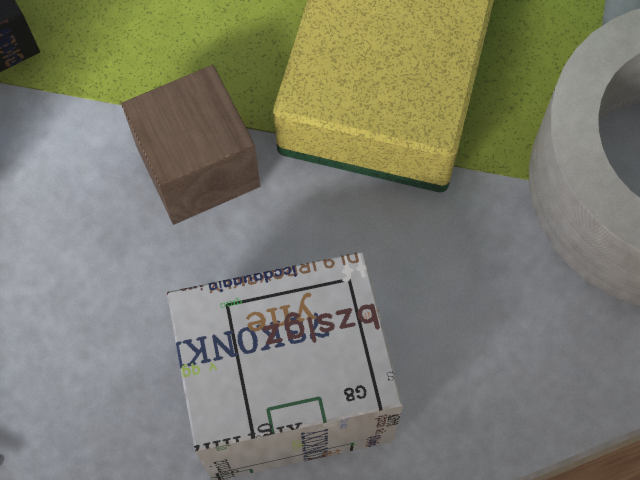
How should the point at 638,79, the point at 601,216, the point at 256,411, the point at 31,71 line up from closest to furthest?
the point at 256,411 < the point at 601,216 < the point at 638,79 < the point at 31,71

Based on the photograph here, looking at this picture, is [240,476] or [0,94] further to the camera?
[0,94]

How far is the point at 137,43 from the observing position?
47.6cm

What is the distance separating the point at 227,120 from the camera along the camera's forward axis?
1.371ft

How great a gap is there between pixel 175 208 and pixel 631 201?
0.569ft

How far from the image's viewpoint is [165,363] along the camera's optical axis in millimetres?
424

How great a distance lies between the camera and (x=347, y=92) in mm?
425

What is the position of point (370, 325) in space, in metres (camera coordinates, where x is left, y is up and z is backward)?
(-0.017, -0.029, -0.366)

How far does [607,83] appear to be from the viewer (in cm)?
41.3

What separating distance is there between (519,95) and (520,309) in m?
0.096

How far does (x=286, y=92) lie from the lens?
16.75 inches

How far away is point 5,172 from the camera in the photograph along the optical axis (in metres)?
0.455

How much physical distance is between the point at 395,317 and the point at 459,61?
0.104 m

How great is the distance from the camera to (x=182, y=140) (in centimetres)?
41.5

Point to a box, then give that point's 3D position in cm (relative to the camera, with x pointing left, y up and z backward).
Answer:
[285, 366], at (1.1, -4.2, -36.1)

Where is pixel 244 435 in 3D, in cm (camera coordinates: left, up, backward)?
(2.4, -6.3, -35.3)

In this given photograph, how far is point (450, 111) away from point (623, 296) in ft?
0.326

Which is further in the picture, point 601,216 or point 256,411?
point 601,216
